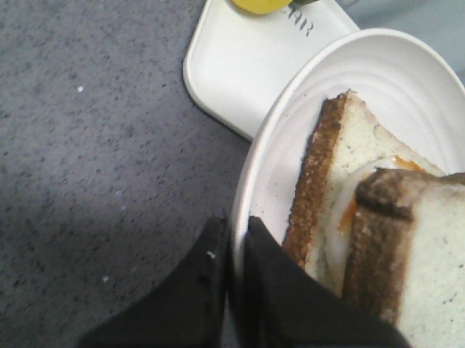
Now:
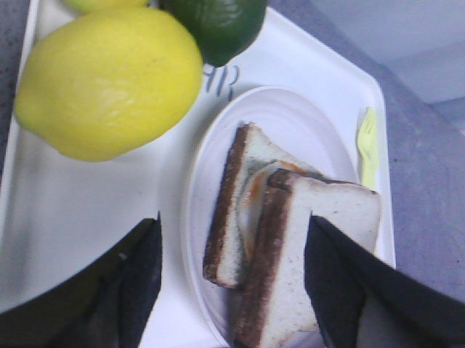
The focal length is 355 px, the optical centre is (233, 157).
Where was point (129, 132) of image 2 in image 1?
out of view
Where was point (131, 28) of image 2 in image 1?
out of view
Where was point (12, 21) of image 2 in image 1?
out of view
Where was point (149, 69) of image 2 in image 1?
out of view
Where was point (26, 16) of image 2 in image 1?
out of view
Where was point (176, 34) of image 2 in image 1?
out of view
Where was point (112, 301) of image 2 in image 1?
on the gripper
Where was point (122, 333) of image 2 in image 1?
on the gripper
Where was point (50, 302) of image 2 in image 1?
on the gripper
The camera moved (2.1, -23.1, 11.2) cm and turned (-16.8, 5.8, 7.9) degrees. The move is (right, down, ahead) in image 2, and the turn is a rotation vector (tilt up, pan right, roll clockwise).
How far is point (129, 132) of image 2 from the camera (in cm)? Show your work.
Match in image 1: out of view, so can't triangulate
Depth by eye ≈ 15.7 cm
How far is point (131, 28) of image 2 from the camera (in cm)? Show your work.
Match in image 1: out of view, so can't triangulate
Depth by eye ≈ 15.2 cm
